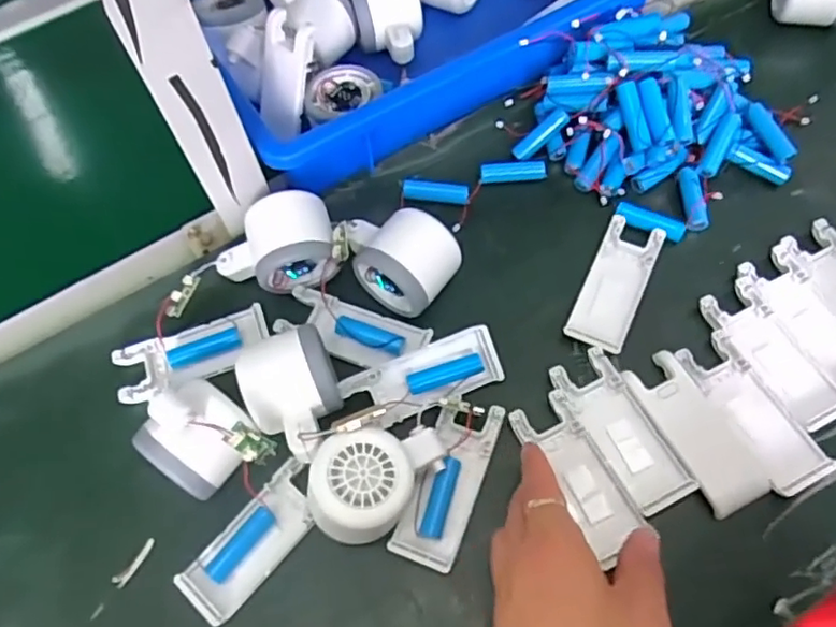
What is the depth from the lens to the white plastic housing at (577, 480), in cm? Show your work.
Opposite edges: (515, 409), (615, 565)
Physical span across the view ~ 11.4 cm
Span in pixels = sqrt((615 - 515)**2 + (565 - 409)**2) = 185 px
Focal length ~ 660 px
Depth = focal length * physical span / span in pixels = 660 * 11.4 / 185 = 40.7 cm
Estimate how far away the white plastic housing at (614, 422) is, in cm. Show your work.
Opposite edges: (559, 365), (661, 510)
Physical span across the view ~ 11.0 cm
Span in pixels = sqrt((661 - 559)**2 + (510 - 365)**2) = 177 px
Depth = focal length * physical span / span in pixels = 660 * 11.0 / 177 = 41.0 cm
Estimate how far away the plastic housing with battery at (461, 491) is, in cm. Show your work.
Opposite edges: (494, 405), (427, 567)
Physical span across the view ~ 10.6 cm
Span in pixels = sqrt((494 - 427)**2 + (567 - 405)**2) = 175 px
Depth = focal length * physical span / span in pixels = 660 * 10.6 / 175 = 40.0 cm
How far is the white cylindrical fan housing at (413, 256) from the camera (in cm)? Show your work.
Opposite edges: (441, 222), (374, 299)
Physical span across the view ~ 6.9 cm
Span in pixels = sqrt((441 - 374)**2 + (299 - 222)**2) = 102 px
Depth = focal length * physical span / span in pixels = 660 * 6.9 / 102 = 44.6 cm
